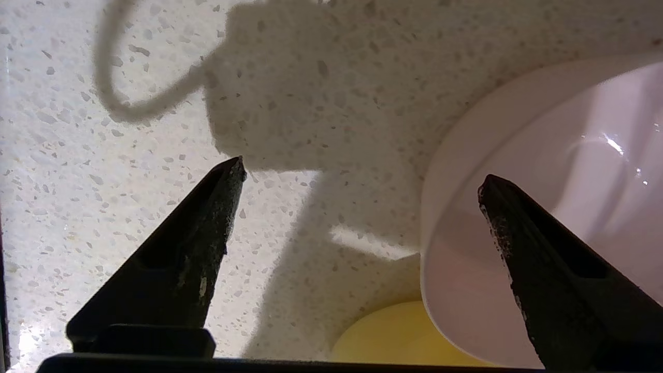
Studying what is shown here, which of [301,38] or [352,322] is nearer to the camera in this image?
[301,38]

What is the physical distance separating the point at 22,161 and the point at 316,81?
0.144 metres

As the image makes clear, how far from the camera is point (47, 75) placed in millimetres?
140

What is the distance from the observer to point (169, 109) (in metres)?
0.151

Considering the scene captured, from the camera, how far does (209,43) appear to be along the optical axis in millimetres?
137

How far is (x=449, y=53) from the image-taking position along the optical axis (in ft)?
0.465

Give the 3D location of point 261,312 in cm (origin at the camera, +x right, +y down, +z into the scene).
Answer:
(-4.6, 7.7, 21.4)

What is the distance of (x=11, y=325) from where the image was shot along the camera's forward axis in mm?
202

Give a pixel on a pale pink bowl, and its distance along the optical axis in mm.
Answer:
(570, 182), 157 mm

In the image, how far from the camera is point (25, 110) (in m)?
0.143

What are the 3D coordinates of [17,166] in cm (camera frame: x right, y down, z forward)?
(-15.0, -1.2, 15.9)

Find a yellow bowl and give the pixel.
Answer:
(393, 336)

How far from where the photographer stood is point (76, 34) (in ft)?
0.439

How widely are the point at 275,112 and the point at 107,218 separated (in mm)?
108

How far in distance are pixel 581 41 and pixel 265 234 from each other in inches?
6.74

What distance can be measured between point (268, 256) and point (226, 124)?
0.256ft

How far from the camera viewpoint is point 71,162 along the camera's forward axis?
16.1 cm

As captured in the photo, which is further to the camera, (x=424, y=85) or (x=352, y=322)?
(x=352, y=322)
